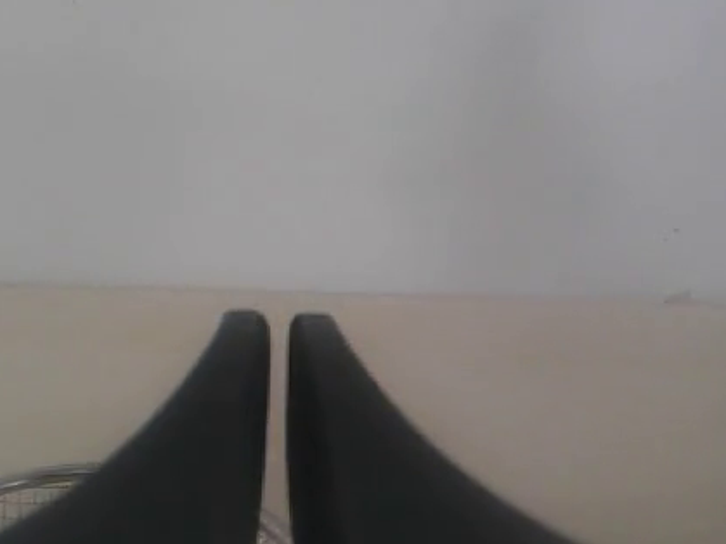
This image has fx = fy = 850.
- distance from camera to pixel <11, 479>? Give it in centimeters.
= 35.9
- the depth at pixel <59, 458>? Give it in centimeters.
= 49.7
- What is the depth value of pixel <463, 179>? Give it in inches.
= 26.7
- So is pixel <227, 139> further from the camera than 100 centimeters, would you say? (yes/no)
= No
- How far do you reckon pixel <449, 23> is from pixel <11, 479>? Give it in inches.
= 16.8
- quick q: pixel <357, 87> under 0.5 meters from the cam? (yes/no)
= No
